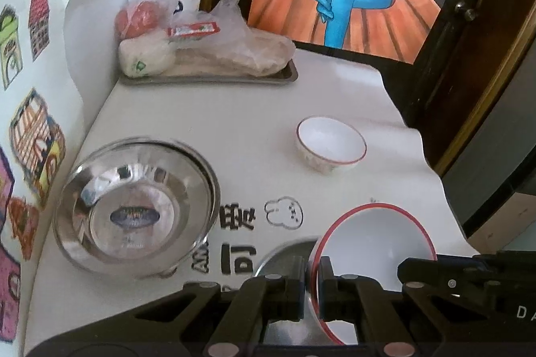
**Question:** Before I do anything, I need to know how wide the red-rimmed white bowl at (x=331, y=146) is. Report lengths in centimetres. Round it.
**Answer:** Something like 9 centimetres.

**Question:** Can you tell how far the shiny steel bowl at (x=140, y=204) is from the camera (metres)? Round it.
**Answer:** About 0.26 metres.

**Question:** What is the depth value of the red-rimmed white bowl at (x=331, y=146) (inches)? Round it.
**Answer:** Close to 15 inches.

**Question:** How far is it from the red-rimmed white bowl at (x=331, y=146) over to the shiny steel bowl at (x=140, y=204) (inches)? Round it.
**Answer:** Estimated: 9 inches.

